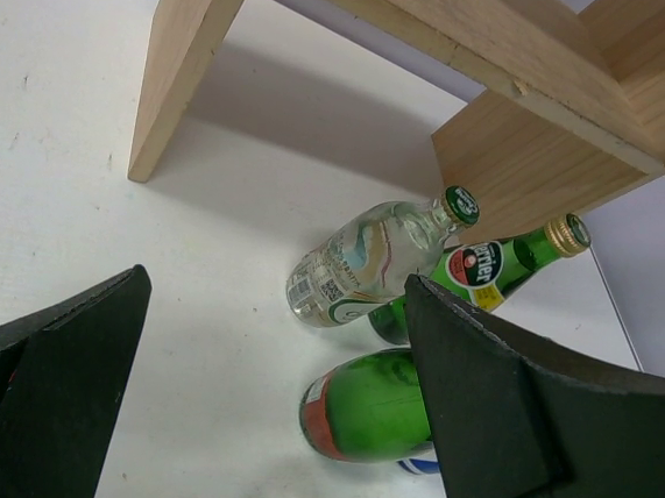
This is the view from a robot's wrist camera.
**Question:** will need to grip the green cap located at column 461, row 206, how wide is it
In mm, please.
**Answer:** 26

**Question:** What's the camera's distance to the green bottle located at column 362, row 413? In mm, please.
**Answer:** 277

